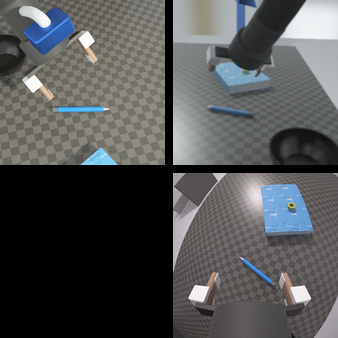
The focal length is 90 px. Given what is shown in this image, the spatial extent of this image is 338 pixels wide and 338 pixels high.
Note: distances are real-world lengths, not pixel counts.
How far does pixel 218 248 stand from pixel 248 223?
0.117 m

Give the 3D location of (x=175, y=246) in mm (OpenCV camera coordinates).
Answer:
(-1643, -188, 1377)

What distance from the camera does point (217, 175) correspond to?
5.100ft

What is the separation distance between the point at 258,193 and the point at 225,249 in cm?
22.8

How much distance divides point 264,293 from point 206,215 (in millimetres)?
341

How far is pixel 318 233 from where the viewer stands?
0.213m

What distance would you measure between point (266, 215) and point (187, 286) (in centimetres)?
36.2

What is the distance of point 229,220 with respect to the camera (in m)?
0.271

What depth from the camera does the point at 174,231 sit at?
148.4 centimetres

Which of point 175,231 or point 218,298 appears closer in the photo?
point 218,298

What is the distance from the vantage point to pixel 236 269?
24.0cm

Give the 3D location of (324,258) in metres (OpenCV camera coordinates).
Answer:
(0.189, 0.009, 0.200)

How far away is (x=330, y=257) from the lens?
7.72 inches

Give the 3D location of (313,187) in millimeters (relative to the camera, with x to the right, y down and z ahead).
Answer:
(229, -262, 238)

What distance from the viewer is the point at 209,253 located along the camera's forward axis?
0.265 m

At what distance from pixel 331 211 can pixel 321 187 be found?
0.439ft

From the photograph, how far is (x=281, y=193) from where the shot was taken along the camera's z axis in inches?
8.99

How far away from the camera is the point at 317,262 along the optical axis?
0.203m

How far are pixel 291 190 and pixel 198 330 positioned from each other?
61.7 cm
